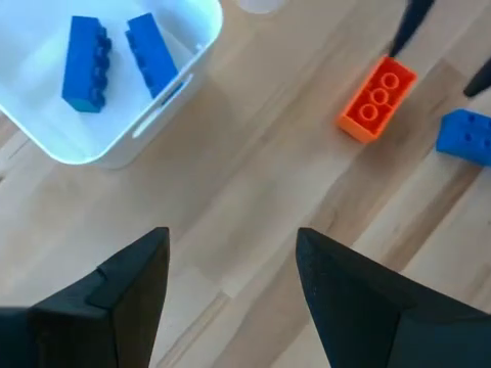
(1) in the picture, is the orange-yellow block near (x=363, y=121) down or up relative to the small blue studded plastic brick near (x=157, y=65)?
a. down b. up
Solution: a. down
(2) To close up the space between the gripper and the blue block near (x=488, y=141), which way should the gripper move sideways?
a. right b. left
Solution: a. right
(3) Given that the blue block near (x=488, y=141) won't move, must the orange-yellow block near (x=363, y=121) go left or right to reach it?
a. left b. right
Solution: b. right
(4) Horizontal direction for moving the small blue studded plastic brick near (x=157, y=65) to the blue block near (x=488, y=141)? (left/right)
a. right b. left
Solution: a. right
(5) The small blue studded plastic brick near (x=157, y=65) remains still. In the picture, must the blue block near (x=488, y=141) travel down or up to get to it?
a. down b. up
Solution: b. up
